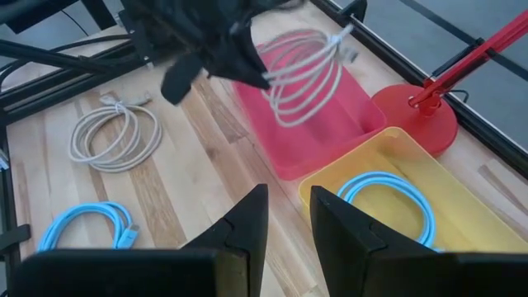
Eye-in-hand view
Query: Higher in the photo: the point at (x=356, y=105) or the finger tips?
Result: the point at (x=356, y=105)
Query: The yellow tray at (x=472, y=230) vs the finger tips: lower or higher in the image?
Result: lower
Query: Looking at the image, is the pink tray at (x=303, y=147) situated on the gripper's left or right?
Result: right
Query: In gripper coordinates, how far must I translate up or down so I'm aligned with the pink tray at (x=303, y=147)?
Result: down 10.3 cm
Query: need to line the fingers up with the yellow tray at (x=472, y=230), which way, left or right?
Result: right
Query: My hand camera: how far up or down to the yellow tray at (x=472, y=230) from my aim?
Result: down 17.9 cm
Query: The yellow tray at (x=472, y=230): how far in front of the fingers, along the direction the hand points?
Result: 21.2 cm
